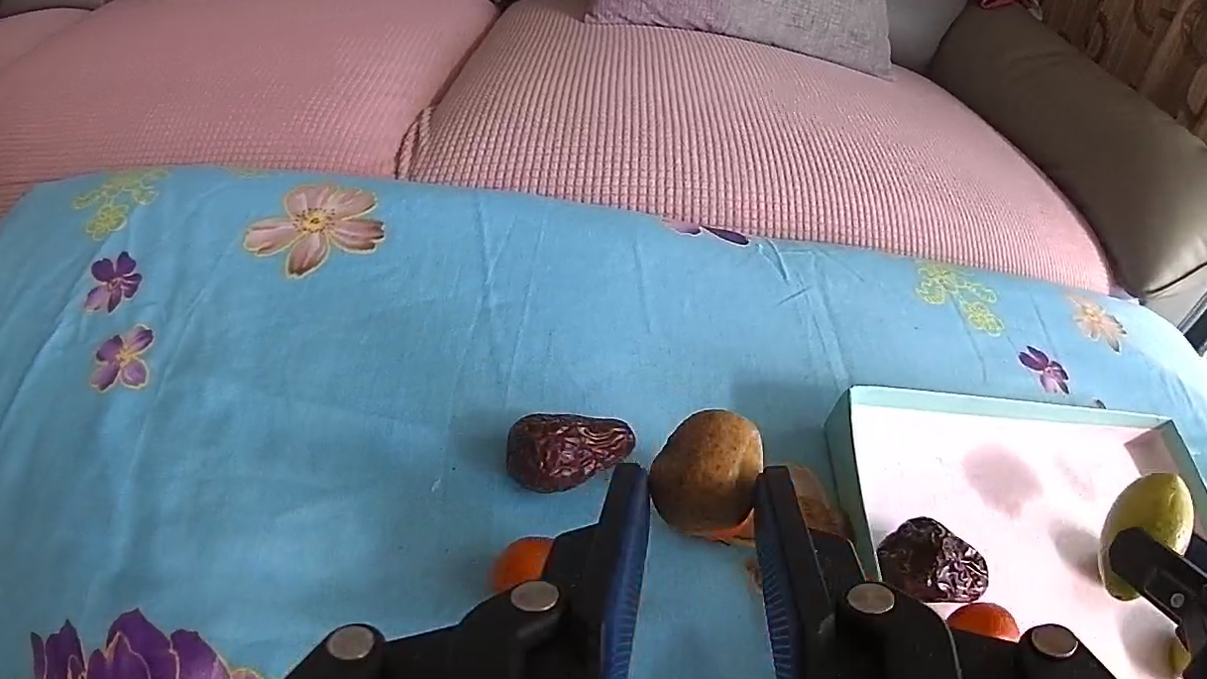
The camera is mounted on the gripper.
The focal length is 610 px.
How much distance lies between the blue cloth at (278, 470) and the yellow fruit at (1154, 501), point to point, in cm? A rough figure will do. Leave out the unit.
35
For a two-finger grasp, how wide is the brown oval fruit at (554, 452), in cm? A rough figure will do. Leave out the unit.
3
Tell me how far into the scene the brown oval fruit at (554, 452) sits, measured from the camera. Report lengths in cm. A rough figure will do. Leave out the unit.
23
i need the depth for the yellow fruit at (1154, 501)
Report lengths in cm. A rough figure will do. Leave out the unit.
17
